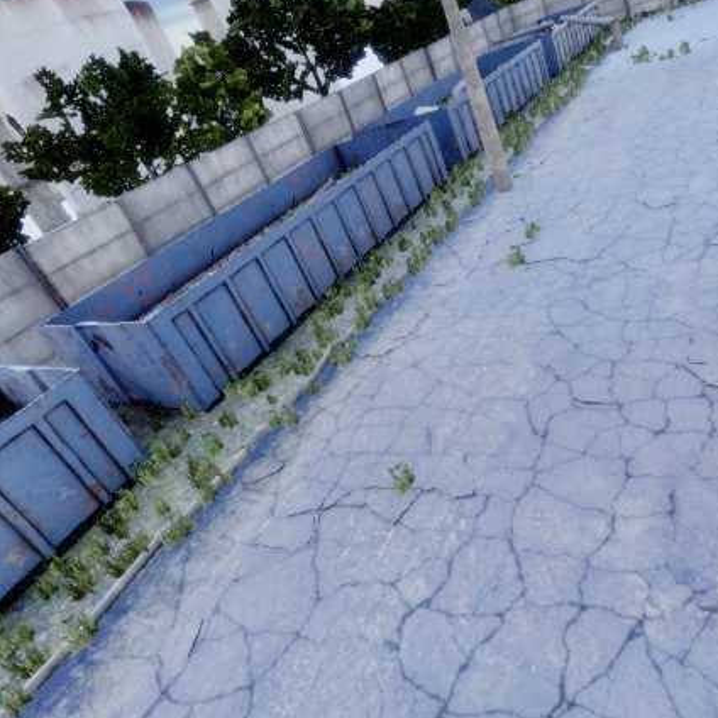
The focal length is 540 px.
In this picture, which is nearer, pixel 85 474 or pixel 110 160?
pixel 85 474

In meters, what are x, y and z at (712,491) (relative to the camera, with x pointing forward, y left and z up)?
(5.38, -3.65, -1.37)

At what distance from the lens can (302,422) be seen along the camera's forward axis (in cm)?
993

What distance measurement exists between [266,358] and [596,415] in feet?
25.2

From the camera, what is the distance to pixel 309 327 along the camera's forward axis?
512 inches

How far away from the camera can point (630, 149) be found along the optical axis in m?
14.1

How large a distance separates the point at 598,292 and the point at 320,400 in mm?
5422

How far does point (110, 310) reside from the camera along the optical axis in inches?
562

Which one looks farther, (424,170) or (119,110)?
(119,110)

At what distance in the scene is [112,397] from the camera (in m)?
13.4

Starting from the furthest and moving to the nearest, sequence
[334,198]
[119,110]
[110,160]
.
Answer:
[110,160] > [119,110] > [334,198]

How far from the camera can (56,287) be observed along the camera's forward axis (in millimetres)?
15824

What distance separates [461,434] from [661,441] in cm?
269

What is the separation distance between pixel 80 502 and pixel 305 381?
404 cm

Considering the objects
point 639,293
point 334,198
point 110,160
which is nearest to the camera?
point 639,293

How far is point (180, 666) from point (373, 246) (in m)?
11.0

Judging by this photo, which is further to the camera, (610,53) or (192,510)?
(610,53)

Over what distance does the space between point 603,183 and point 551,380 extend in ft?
25.5

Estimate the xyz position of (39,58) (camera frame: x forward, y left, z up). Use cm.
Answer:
(4405, 2512, 2411)

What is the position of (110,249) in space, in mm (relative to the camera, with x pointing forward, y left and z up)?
(16784, 7173, 3329)

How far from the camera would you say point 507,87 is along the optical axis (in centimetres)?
2167

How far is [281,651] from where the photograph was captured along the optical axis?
6.51m

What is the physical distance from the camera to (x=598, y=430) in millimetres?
6839
